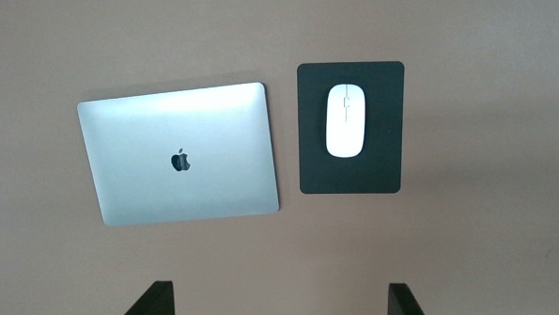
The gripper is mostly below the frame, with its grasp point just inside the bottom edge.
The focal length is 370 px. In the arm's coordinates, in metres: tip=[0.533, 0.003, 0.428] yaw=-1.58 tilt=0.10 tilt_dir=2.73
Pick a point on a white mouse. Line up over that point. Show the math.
White mouse: at (345, 119)
Spot straight below the gripper: (307, 155)
Gap right in the picture ≈ 0.058 m
Gap up in the picture ≈ 0.058 m
Picture right, in the arm's axes = (cos(yaw), sin(yaw)) = (cos(-1.58), sin(-1.58)) = (-0.009, -1.000)
Picture up, in the arm's axes = (-sin(yaw), cos(yaw)) = (1.000, -0.009)
Move = gap right * picture right + gap up * picture up = 0.058 * (-0.009, -1.000) + 0.058 * (1.000, -0.009) = (0.057, -0.059) m
Target = tip + move = (0.533, 0.003) + (0.057, -0.059) = (0.590, -0.056) m
Length of the move = sqrt(0.057^2 + (-0.059)^2) = 0.082 m
Lined up to begin with (within 0.02 m)? 0.082 >= 0.02, so no
